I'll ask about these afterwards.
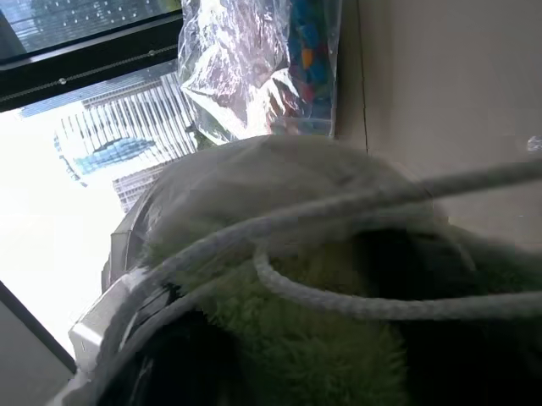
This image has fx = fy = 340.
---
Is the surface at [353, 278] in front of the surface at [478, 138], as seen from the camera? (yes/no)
yes
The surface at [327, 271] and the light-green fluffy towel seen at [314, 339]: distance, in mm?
Estimated: 13 millimetres.
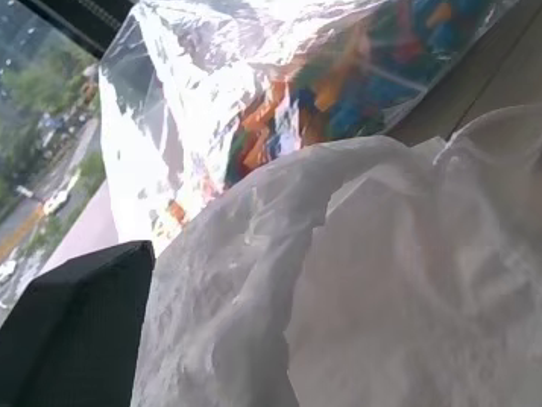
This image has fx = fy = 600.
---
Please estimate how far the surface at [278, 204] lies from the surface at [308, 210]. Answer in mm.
Best guess: 6 millimetres.
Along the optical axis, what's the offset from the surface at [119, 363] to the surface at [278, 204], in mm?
About 36 millimetres further away.
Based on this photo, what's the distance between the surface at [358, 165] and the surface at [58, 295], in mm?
I get 74 millimetres.
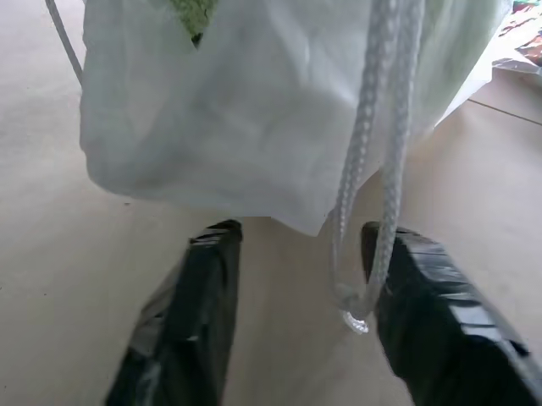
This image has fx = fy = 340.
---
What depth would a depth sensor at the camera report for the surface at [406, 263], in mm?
I'd estimate 69 millimetres.
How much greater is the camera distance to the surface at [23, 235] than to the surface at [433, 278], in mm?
Close to 83 millimetres.
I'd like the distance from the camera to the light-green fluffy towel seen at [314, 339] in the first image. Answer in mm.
It's 56 millimetres away.
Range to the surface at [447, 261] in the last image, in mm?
The surface at [447, 261] in the last image sits about 68 millimetres away.
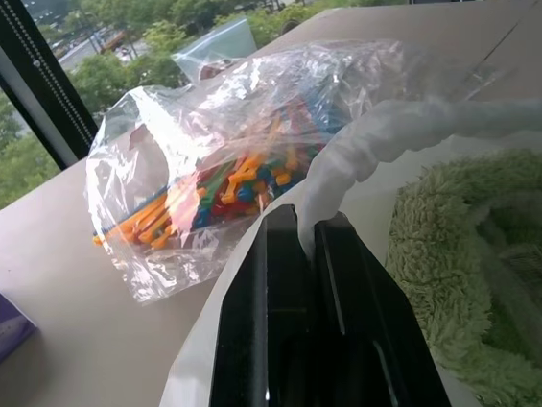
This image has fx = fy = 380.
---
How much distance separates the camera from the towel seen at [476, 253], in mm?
Looks like 99 millimetres.
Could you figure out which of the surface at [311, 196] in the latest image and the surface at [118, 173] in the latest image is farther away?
The surface at [118, 173] in the latest image sits farther back.
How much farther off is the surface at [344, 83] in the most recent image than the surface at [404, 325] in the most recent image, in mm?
That's about 315 millimetres.
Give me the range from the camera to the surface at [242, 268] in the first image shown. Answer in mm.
The depth is 60 millimetres.
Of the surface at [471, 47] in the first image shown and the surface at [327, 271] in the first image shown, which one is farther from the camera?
The surface at [471, 47] in the first image shown, it's more distant.
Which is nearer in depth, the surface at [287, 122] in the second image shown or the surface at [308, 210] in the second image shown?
The surface at [308, 210] in the second image shown, by the look of it.
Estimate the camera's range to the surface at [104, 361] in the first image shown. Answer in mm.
The camera is 63 millimetres from the surface at [104, 361] in the first image shown.
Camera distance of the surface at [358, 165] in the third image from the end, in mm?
Approximately 128 millimetres.
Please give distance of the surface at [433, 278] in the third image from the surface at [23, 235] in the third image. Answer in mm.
Straight line: 162 millimetres.
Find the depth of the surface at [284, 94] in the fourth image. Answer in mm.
Looks like 375 millimetres.
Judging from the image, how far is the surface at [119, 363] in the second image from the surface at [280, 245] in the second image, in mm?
About 38 millimetres apart.
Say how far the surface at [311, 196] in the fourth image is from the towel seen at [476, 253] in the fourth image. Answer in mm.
Roughly 49 millimetres.
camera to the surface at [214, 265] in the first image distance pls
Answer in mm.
Around 62 millimetres.
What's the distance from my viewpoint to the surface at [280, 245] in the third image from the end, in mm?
I'd say 110 millimetres.
